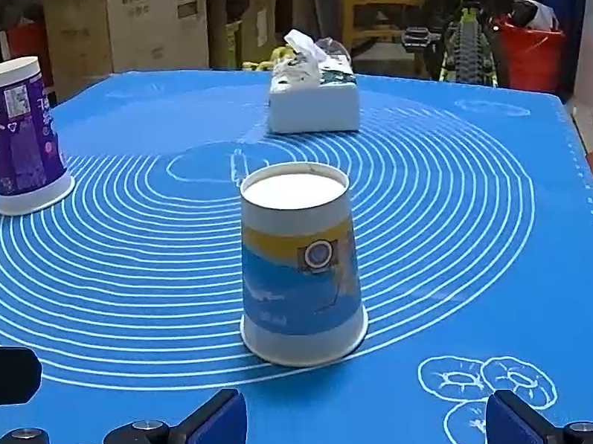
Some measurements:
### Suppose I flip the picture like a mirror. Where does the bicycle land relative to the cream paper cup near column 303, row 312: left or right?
left

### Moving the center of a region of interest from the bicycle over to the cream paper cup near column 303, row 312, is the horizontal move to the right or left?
left

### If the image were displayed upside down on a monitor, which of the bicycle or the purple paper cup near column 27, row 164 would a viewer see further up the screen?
the purple paper cup

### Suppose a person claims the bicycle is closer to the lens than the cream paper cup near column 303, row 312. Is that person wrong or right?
wrong

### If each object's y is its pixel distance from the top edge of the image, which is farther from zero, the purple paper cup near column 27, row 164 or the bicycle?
the purple paper cup

